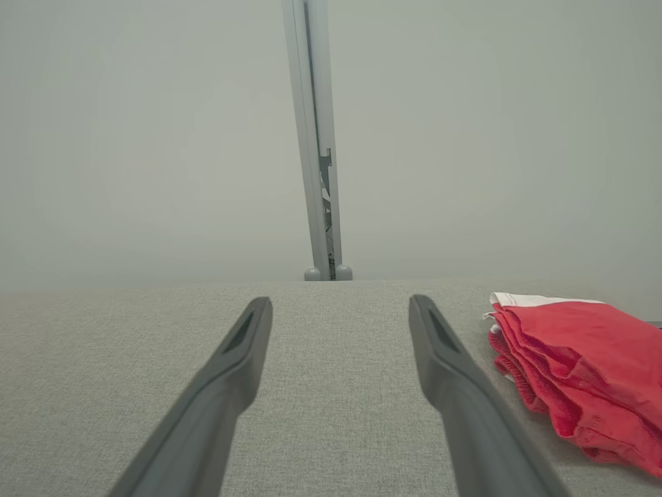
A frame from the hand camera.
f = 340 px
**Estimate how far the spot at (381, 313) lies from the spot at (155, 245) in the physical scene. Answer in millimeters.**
629 mm

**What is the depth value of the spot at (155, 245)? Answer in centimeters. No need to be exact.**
81 cm

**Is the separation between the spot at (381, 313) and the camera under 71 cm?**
yes

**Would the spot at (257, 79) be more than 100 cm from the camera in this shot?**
no

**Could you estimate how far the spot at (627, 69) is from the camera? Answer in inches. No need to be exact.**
23 in

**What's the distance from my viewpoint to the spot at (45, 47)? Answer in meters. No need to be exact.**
0.65 m

